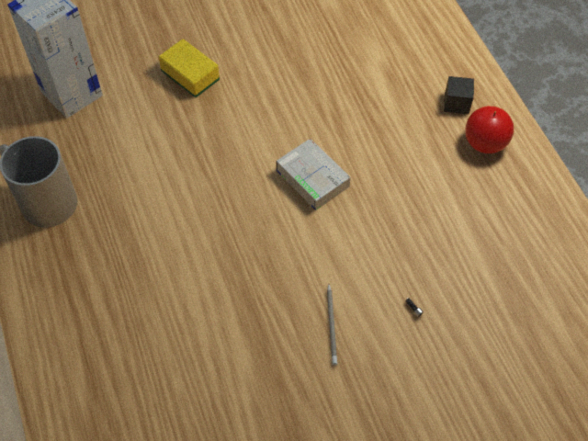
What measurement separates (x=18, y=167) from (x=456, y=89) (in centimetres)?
68.2

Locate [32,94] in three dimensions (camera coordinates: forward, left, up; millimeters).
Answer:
(1386, 429, 207)

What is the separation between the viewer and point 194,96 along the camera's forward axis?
138.3 centimetres

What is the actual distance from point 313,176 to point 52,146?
1.251ft

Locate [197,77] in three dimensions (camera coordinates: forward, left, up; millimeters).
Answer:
(1359, 156, 230)

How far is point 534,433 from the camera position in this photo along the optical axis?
1097 millimetres

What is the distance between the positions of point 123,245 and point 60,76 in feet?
0.92

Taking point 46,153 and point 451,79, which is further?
point 451,79

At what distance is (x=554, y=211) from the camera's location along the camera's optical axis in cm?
127.4

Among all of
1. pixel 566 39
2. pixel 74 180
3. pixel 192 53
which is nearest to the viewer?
pixel 74 180

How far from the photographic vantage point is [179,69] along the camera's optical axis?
136.8cm

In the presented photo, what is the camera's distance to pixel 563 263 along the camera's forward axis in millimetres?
1228

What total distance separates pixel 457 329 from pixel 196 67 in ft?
1.93

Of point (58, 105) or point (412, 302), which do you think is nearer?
point (412, 302)

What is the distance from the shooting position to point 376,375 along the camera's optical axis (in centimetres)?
113.7

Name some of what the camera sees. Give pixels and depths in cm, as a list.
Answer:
- pen (332, 326): 116.6 cm
- box (57, 52): 124.8 cm

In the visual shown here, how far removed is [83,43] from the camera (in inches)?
50.15

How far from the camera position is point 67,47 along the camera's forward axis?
1.26m
